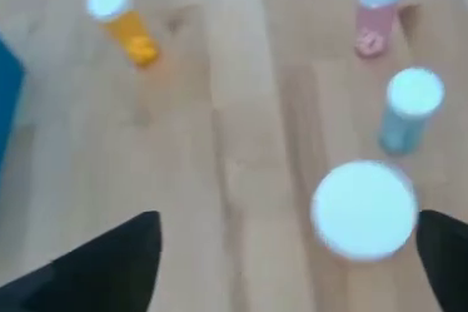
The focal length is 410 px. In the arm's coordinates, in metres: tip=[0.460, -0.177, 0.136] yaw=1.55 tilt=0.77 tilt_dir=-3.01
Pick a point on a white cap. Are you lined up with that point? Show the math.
White cap: at (364, 211)
Going straight down, the gripper lands at: (307, 286)
Error right in the image ≈ 0.029 m
Error up in the image ≈ 0.024 m
Image right, in the arm's axes = (cos(yaw), sin(yaw)) = (cos(1.55), sin(1.55)) = (0.021, 1.000)
Image up, in the arm's axes = (-sin(yaw), cos(yaw)) = (-1.000, 0.021)
Move = error right · image right + error up · image up = 0.029 · (0.021, 1.000) + 0.024 · (-1.000, 0.021) = (-0.023, 0.030) m
New position = tip + move = (0.460, -0.177) + (-0.023, 0.030) = (0.437, -0.147) m
Length of the move = √((-0.023)² + 0.030²) = 0.038 m
Lined up (within 0.02 m)? 0.038 ≥ 0.02, so no
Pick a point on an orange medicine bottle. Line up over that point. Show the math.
Orange medicine bottle: at (110, 8)
Going straight down, the gripper lands at: (307, 286)
Error right in the image ≈ -0.112 m
Error up in the image ≈ 0.163 m
Image right, in the arm's axes = (cos(yaw), sin(yaw)) = (cos(1.55), sin(1.55)) = (0.021, 1.000)
Image up, in the arm's axes = (-sin(yaw), cos(yaw)) = (-1.000, 0.021)
Move = error right · image right + error up · image up = -0.112 · (0.021, 1.000) + 0.163 · (-1.000, 0.021) = (-0.165, -0.109) m
New position = tip + move = (0.460, -0.177) + (-0.165, -0.109) = (0.295, -0.286) m
Length of the move = √((-0.165)² + (-0.109)²) = 0.198 m
Lined up already (within 0.02 m)? 0.198 ≥ 0.02, so no
